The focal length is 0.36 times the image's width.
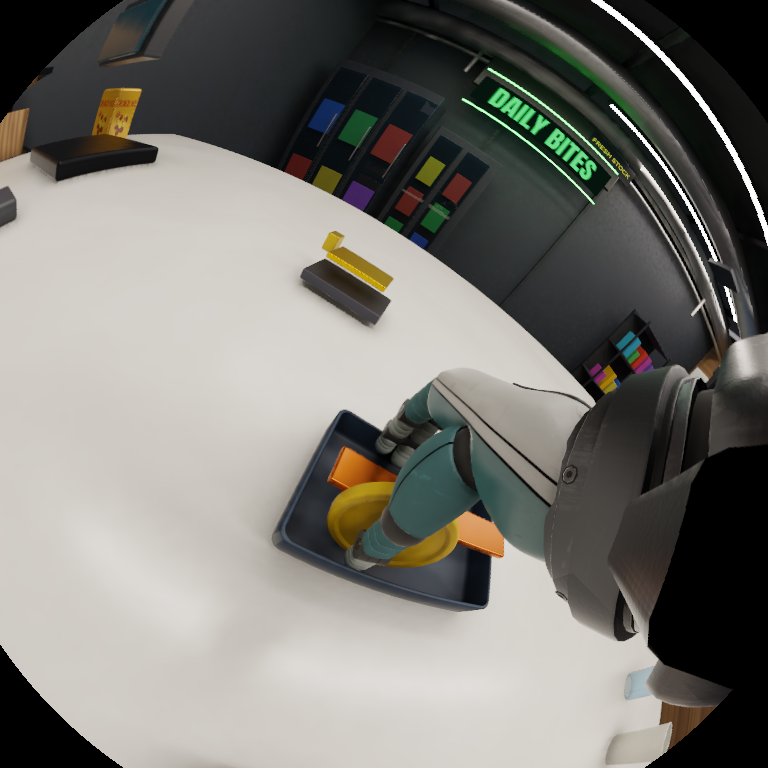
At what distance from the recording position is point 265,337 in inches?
9.88

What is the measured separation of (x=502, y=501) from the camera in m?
0.062

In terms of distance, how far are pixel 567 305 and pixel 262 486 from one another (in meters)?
4.634

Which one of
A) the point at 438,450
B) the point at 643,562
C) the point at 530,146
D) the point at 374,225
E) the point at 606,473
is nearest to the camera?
the point at 643,562

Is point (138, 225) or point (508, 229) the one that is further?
point (508, 229)

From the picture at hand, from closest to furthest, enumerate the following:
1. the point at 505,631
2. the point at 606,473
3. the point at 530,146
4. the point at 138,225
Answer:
the point at 606,473
the point at 505,631
the point at 138,225
the point at 530,146

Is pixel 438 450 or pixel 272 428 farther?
pixel 272 428

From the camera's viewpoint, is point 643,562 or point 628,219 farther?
point 628,219

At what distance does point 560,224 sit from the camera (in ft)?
9.542

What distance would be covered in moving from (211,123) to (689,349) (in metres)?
8.077

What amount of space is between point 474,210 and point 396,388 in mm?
3902

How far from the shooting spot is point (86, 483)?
9.0cm

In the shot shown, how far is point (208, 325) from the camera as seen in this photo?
0.721 feet

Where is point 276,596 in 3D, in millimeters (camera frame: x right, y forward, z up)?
(-63, 121, -124)

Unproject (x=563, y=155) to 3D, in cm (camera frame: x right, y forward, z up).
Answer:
(218.2, 207.9, 277.8)

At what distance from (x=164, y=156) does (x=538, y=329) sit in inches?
183.08

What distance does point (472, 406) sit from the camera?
0.299ft

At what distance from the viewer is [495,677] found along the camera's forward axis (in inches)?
5.00

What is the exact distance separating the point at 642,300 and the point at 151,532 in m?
5.435

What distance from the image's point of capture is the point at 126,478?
11.1cm

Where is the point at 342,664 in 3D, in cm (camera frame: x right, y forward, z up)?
(-2.5, 10.6, -16.9)

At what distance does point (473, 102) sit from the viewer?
86.51 inches

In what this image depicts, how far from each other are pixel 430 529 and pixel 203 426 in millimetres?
161
